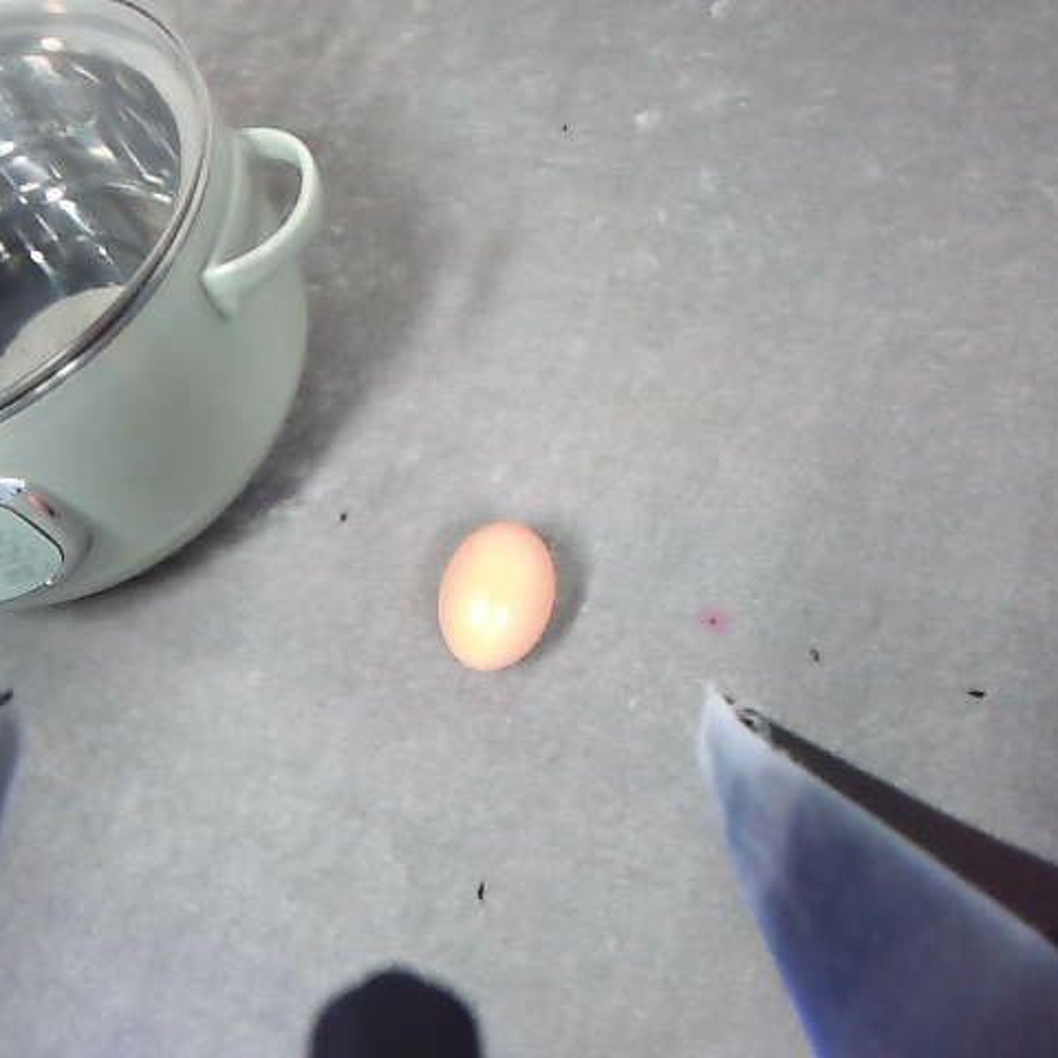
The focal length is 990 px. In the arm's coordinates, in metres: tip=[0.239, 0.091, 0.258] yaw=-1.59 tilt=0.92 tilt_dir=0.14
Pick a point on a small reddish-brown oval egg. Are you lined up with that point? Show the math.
Small reddish-brown oval egg: pixel (497, 598)
Spot straight below the gripper: (519, 958)
Offset right in the image: about 0.002 m
Offset up in the image: about 0.116 m
Image right, in the arm's axes = (cos(yaw), sin(yaw)) = (cos(-1.59), sin(-1.59)) = (-0.019, -1.000)
Image up, in the arm's axes = (-sin(yaw), cos(yaw)) = (1.000, -0.019)
Move = offset right * image right + offset up * image up = 0.002 * (-0.019, -1.000) + 0.116 * (1.000, -0.019) = (0.116, -0.004) m
Target = tip + move = (0.239, 0.091) + (0.116, -0.004) = (0.355, 0.087) m
Distance to move = sqrt(0.116^2 + (-0.004)^2) = 0.116 m
Lined up (within 0.02 m)? 0.116 >= 0.02, so no
